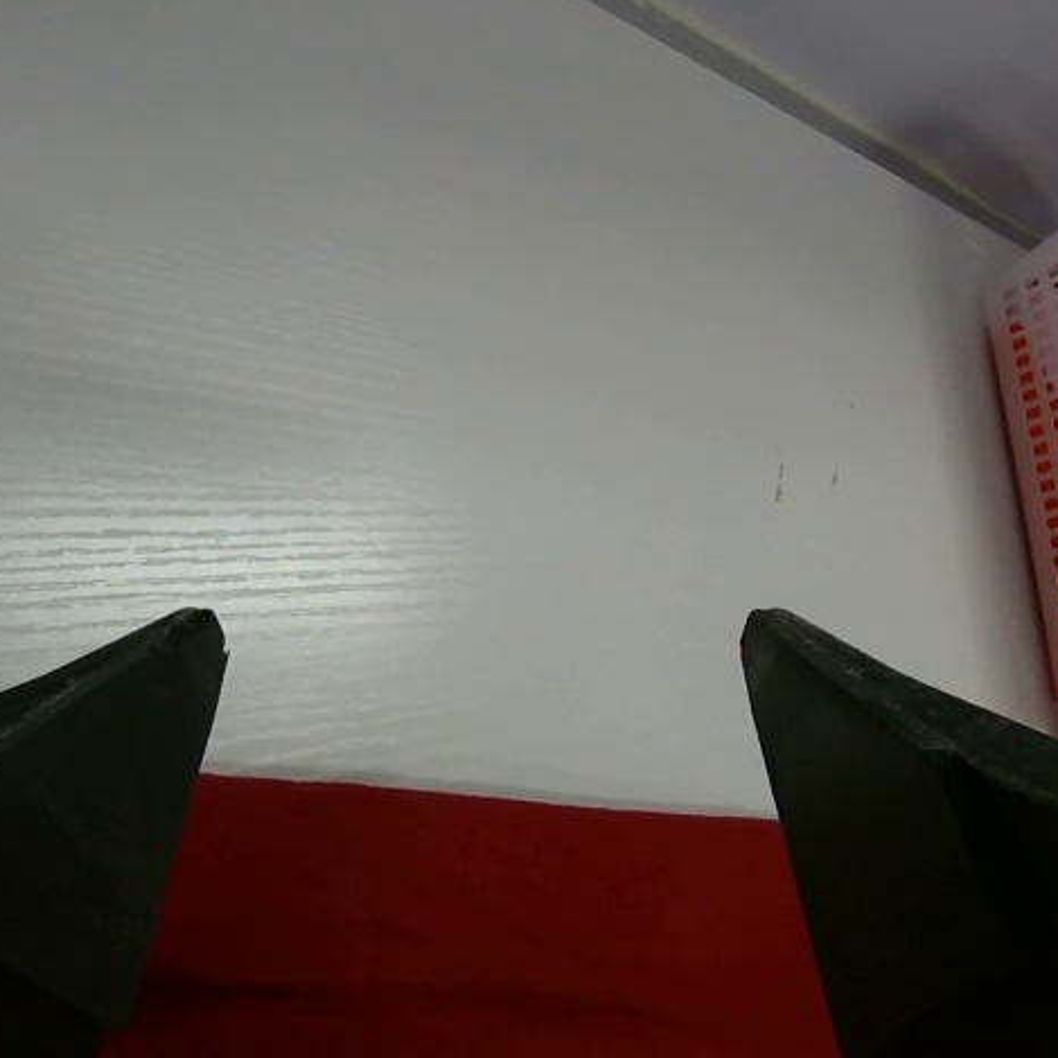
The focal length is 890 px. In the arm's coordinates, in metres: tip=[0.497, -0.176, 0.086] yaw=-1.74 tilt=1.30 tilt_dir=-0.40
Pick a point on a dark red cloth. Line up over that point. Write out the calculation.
Dark red cloth: pixel (344, 921)
Going straight down, the gripper lands at: (293, 679)
Offset right in the picture ≈ 0.015 m
Offset up in the picture ≈ -0.052 m
Picture right, in the arm's axes = (cos(yaw), sin(yaw)) = (cos(-1.74), sin(-1.74)) = (-0.168, -0.986)
Picture up, in the arm's axes = (-sin(yaw), cos(yaw)) = (0.986, -0.168)
Move = offset right × picture right + offset up × picture up = 0.015 × (-0.168, -0.986) + (-0.052) × (0.986, -0.168) = (-0.054, -0.006) m
Goal = tip + move = (0.497, -0.176) + (-0.054, -0.006) = (0.443, -0.182) m
Length of the move = √((-0.054)² + (-0.006)²) = 0.054 m
Lined up before the move (within 0.02 m)? 0.054 ≥ 0.02, so no
